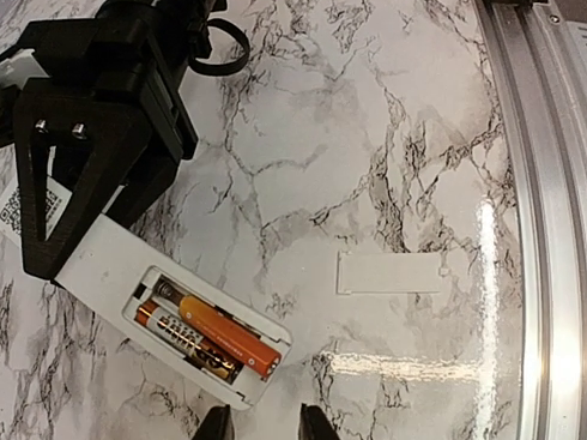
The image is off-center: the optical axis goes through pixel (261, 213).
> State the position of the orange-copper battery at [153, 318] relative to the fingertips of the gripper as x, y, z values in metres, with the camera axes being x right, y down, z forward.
(-0.041, -0.014, 0.052)
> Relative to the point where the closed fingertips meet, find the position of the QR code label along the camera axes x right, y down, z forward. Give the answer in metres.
(-0.117, -0.053, 0.070)
